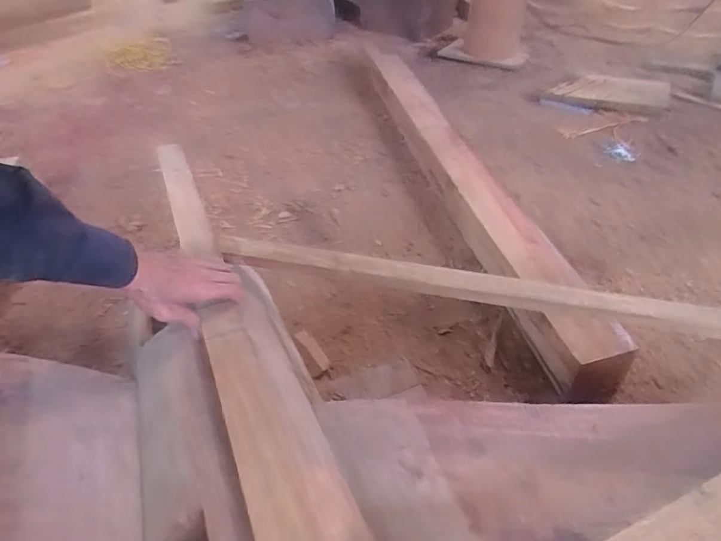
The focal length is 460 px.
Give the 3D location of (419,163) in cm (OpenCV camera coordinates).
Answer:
(19.8, -35.5, 154.1)

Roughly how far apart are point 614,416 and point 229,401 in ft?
1.443

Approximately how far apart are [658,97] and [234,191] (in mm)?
1703

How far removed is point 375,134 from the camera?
5.593ft

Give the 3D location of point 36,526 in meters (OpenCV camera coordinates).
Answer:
(-0.323, 0.255, 0.461)

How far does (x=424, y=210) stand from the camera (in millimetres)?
1346

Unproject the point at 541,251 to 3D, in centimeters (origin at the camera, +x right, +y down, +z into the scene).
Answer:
(40.6, -4.2, 103.7)

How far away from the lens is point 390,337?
3.390 feet

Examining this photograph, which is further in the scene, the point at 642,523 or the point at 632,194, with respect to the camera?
the point at 632,194

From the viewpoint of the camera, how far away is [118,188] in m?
1.563

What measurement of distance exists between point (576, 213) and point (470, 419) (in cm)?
97.4

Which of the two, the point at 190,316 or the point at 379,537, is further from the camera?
the point at 190,316

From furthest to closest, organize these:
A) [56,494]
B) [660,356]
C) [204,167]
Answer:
[204,167] > [660,356] > [56,494]

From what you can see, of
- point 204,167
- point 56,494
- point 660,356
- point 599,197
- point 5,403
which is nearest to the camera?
point 56,494

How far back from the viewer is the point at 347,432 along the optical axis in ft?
1.752

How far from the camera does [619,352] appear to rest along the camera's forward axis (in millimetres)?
835

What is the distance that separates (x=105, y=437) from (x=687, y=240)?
1379 mm

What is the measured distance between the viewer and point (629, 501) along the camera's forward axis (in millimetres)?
472

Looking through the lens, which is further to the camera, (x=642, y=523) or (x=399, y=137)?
(x=399, y=137)

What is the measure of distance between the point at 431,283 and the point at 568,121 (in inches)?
54.90

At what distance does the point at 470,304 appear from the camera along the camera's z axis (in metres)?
1.063

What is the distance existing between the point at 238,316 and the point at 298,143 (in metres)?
1.223

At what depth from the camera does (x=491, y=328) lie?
1.020m
